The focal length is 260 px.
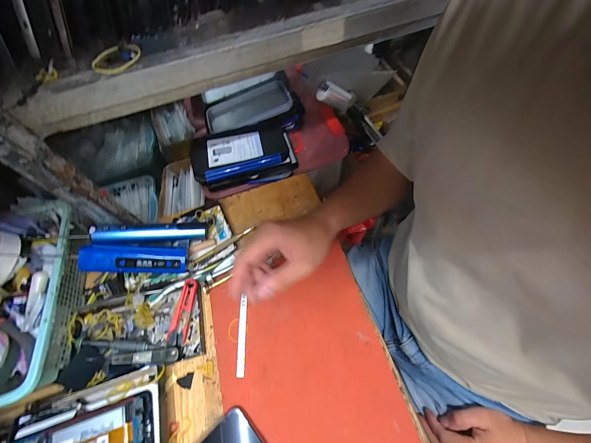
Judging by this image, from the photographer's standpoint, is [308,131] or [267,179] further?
[308,131]

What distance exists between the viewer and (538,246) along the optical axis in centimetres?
21.9

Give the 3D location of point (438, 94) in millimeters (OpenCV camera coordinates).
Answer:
(138, -123, 250)

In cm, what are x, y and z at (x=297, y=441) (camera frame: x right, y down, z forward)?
(0.1, 23.9, 28.1)

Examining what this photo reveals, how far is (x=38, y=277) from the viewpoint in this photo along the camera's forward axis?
1.127 ft

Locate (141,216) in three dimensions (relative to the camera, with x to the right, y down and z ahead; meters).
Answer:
(-0.337, -0.012, 0.566)

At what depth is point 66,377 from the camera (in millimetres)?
318

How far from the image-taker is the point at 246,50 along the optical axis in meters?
0.276

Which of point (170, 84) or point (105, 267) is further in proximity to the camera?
point (105, 267)

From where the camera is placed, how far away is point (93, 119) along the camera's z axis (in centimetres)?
28.4

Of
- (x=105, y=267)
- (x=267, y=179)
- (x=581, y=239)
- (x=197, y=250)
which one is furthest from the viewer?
(x=267, y=179)

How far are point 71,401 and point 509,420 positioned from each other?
574mm

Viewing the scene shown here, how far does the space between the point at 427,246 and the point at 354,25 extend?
0.915 ft

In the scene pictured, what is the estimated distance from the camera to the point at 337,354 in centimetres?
32.0

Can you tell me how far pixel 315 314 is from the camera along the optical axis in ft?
1.122

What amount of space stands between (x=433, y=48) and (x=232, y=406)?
0.434 m

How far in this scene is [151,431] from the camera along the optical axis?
0.903 ft

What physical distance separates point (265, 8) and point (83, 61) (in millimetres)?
205

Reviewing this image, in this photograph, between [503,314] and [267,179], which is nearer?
[503,314]

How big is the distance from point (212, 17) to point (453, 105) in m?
0.277

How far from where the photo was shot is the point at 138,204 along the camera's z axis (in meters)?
0.579

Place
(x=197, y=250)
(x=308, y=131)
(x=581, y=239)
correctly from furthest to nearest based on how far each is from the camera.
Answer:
(x=308, y=131) → (x=197, y=250) → (x=581, y=239)

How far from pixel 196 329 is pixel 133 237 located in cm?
16.1
